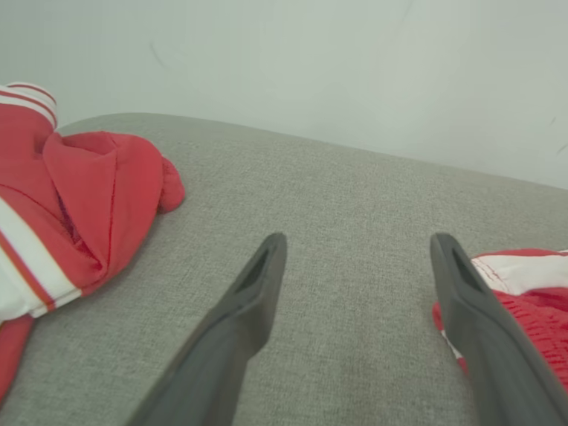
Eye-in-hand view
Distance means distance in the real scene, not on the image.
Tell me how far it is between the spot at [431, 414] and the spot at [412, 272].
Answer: Close to 8.3 centimeters.
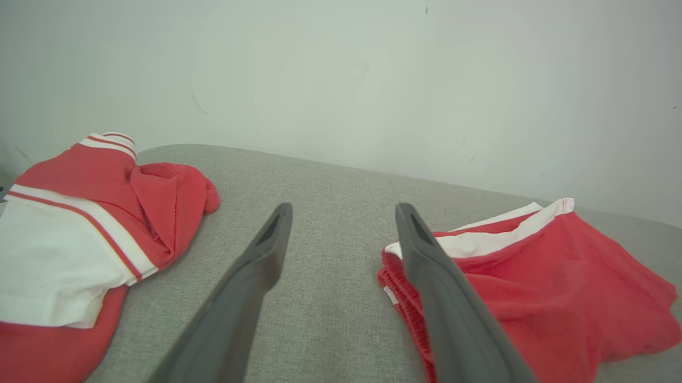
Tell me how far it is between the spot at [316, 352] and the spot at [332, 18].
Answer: Close to 46.9 centimeters.
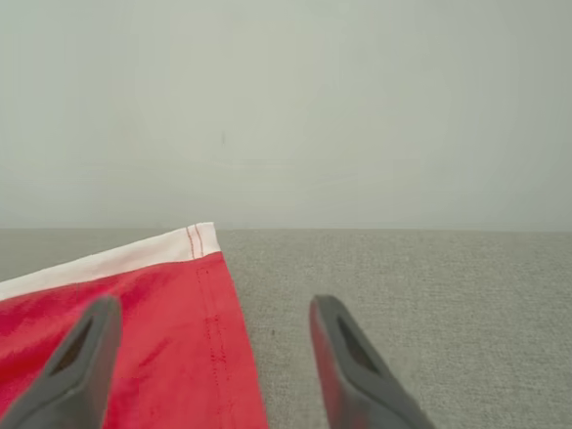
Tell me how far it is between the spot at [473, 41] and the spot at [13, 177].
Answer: Close to 47.8 centimeters.
